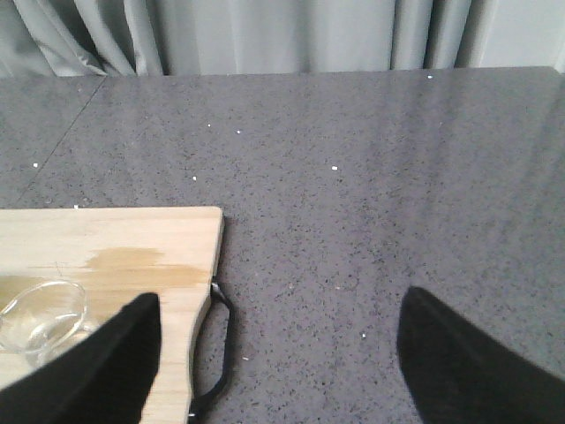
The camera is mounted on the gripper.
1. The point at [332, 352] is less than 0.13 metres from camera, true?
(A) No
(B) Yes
(A) No
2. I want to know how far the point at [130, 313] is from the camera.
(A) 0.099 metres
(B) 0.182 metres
(A) 0.099 metres
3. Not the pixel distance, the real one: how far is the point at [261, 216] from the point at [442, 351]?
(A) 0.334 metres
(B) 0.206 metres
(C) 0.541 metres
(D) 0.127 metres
(A) 0.334 metres
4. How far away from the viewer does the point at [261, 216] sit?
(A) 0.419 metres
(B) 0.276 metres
(A) 0.419 metres
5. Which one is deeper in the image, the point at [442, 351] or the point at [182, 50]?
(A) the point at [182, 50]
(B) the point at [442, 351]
(A) the point at [182, 50]
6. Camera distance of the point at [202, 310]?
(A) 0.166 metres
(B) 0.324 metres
(B) 0.324 metres
